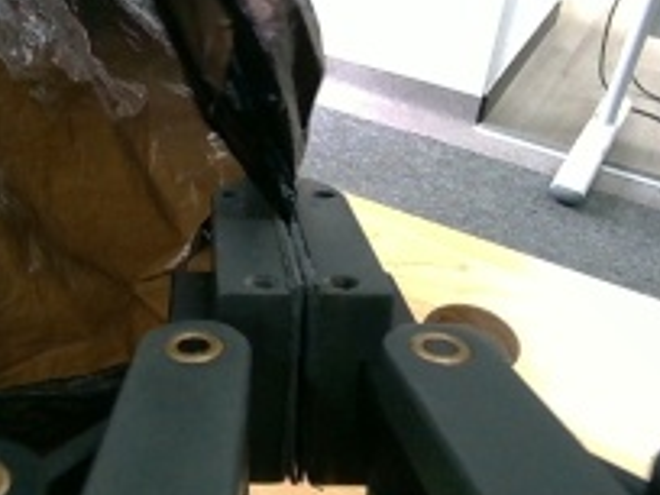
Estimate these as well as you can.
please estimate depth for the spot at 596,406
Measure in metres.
0.367 metres.

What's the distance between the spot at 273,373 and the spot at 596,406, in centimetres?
32.0 centimetres.

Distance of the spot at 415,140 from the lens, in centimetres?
173.3 centimetres.

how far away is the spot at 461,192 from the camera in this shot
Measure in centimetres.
158.5 centimetres.

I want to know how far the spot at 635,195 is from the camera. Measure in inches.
64.4 inches.

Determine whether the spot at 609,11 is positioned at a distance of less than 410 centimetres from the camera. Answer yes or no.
Yes.

